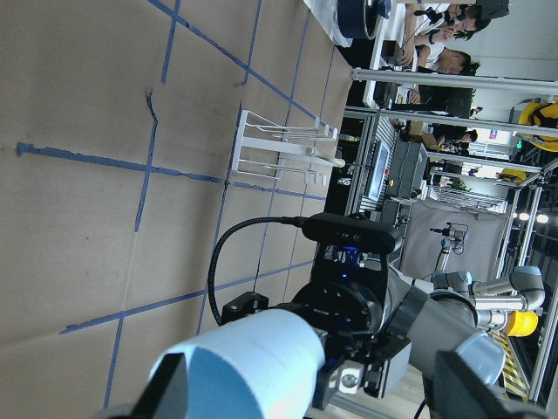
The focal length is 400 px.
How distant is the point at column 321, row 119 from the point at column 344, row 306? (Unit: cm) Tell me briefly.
Best guess: 103.3 cm.
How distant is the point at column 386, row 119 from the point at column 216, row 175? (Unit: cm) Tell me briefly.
Best guess: 159.1 cm.
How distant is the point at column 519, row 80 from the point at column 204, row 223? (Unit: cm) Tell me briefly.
Best guess: 108.9 cm.
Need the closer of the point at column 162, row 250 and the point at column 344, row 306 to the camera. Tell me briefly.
The point at column 344, row 306 is in front.
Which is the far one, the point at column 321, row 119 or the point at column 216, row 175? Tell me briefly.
The point at column 321, row 119 is further.
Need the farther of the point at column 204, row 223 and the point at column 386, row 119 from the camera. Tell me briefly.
the point at column 386, row 119
